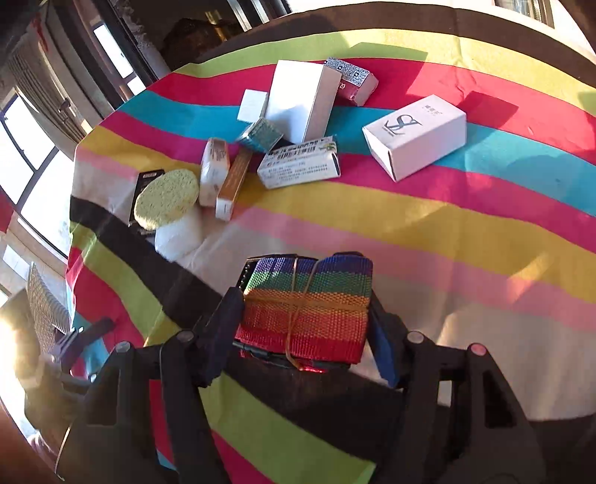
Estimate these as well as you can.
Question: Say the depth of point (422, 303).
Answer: I'd say 11.2 centimetres.

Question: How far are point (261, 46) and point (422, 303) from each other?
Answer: They're about 36.7 centimetres apart.

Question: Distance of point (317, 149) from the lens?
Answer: 18.6 centimetres.

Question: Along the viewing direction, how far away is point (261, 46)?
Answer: It's 25.2 centimetres away.

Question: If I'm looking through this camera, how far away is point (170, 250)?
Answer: Around 19.7 centimetres.

